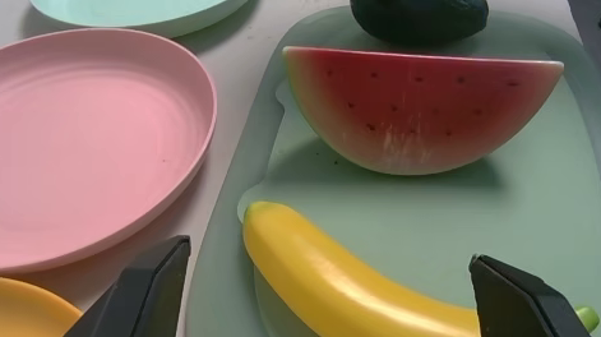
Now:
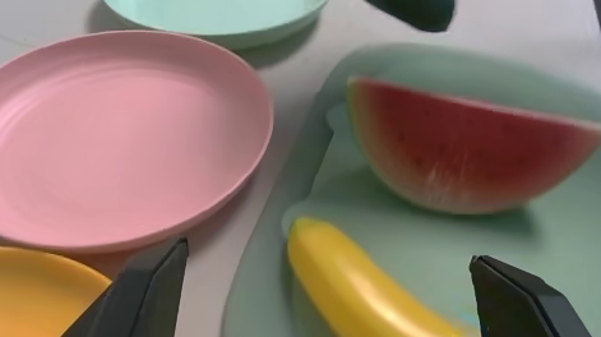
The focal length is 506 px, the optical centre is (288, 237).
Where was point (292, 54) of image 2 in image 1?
[236, 33]
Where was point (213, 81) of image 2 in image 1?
[154, 72]
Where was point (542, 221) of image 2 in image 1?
[509, 171]
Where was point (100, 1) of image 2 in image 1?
[30, 6]
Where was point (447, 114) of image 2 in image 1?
[391, 72]
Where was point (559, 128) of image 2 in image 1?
[510, 70]
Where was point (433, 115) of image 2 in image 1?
[377, 75]
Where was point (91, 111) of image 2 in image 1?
[30, 122]
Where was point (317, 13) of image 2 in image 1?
out of view
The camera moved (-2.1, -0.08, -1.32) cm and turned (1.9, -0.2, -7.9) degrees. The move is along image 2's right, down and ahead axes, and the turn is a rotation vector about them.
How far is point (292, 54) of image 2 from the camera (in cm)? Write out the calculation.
Same point in image 1: (236, 33)
Lens distortion: small
Without the rotation = (236, 33) rotated by (-1.9, 0.2, 7.9) degrees = (265, 47)
Shift in x = 265 − 292 = -27 px
Pixels from centre = 265 − 288 = -23 px
Depth = (focal length × move right − pixels from centre × move ahead) / shift = (506 × (-2.1) − (-23) × (-1.32)) / (-27) = (-1062.6 − 30.36) / (-27) = -1092.96 / (-27) = 40.5 cm
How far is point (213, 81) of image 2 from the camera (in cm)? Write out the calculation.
Same point in image 1: (154, 72)
Lens distortion: small
Without the rotation = (154, 72) rotated by (-1.9, 0.2, 7.9) degrees = (180, 74)
Shift in x = 180 − 213 = -33 px
Pixels from centre = 180 − 288 = -108 px
Depth = (focal length × move right − pixels from centre × move ahead) / shift = (506 × (-2.1) − (-108) × (-1.32)) / (-33) = (-1062.6 − 142.56) / (-33) = -1205.16 / (-33) = 36.5 cm
